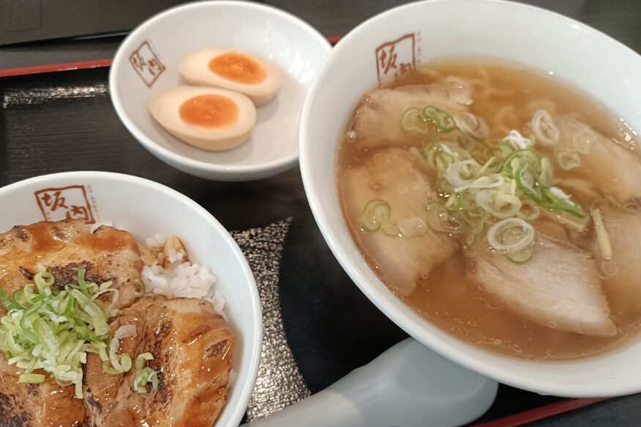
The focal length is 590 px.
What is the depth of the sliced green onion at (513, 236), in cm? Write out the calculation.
Edges: (486, 234), (534, 234)
True size ≈ 2.0 cm
Size in pixels = 534 − 486 = 48 px
Distance from the camera = focal length × true size / size in pixels = 590 × 2.0 / 48 = 24.6 cm
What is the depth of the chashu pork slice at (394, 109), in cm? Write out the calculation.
Edges: (352, 120), (471, 104)
True size ≈ 5.3 cm
Size in pixels = √((471 − 352)² + (120 − 104)²) = 120 px
Distance from the camera = focal length × true size / size in pixels = 590 × 5.3 / 120 = 26.1 cm
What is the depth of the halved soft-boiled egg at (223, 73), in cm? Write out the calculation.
Edges: (184, 57), (280, 88)
True size ≈ 5.7 cm
Size in pixels = √((280 − 184)² + (88 − 57)²) = 101 px
Distance from the camera = focal length × true size / size in pixels = 590 × 5.7 / 101 = 33.3 cm
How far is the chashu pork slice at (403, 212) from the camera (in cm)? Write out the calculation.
Edges: (344, 164), (409, 294)
True size ≈ 5.9 cm
Size in pixels = √((409 − 344)² + (294 − 164)²) = 145 px
Distance from the camera = focal length × true size / size in pixels = 590 × 5.9 / 145 = 24.0 cm
